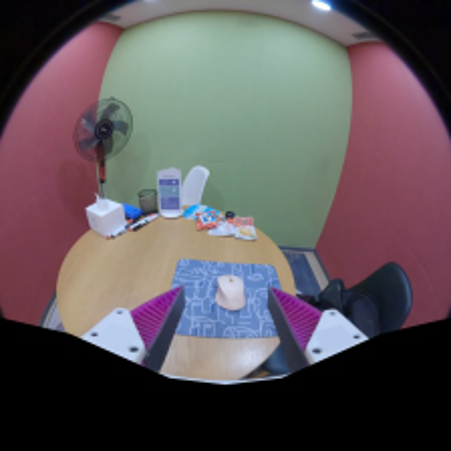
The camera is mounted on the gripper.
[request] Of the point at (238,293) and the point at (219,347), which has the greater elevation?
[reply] the point at (238,293)
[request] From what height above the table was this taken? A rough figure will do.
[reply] roughly 37 centimetres
